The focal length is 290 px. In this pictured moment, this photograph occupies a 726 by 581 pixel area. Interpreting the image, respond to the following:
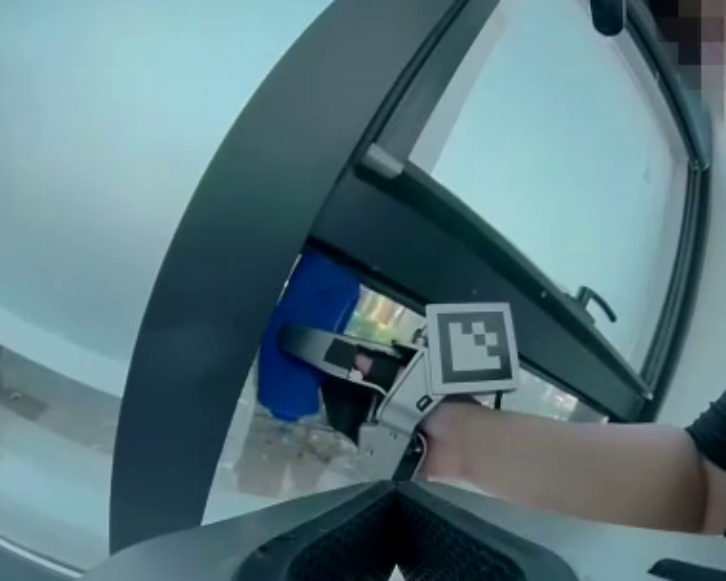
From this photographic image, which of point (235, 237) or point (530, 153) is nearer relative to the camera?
point (235, 237)

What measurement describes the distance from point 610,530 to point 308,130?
0.801ft

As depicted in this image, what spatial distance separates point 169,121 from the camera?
0.214 meters

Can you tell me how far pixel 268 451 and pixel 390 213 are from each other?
1.080 feet

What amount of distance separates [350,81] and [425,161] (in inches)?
6.30

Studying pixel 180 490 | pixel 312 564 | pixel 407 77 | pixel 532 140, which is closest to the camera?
pixel 312 564

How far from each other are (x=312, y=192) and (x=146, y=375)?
0.160 metres

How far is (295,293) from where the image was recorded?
0.246 m

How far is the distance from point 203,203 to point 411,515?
0.636 feet

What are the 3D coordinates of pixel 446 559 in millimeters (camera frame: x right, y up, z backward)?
(24, -79, -61)

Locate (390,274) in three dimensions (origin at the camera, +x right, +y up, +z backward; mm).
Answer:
(26, 16, -271)

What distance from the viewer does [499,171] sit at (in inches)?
14.49

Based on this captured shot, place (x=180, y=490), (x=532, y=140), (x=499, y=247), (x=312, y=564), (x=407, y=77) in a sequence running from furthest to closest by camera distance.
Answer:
(x=532, y=140) > (x=499, y=247) > (x=407, y=77) > (x=180, y=490) > (x=312, y=564)

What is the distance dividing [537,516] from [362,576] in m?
0.061

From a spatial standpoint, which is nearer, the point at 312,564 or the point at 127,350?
the point at 312,564

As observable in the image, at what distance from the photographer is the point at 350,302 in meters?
0.253

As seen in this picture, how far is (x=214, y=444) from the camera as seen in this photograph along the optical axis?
17.5cm

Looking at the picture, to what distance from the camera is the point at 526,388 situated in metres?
0.494

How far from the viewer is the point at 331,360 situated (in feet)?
0.701

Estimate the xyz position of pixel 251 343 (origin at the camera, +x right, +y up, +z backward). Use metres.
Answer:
(-0.074, -0.033, -0.184)

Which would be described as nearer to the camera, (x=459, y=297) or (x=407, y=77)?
(x=407, y=77)

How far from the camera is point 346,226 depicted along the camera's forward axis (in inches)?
9.95

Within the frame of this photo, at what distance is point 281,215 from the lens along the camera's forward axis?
0.186 metres
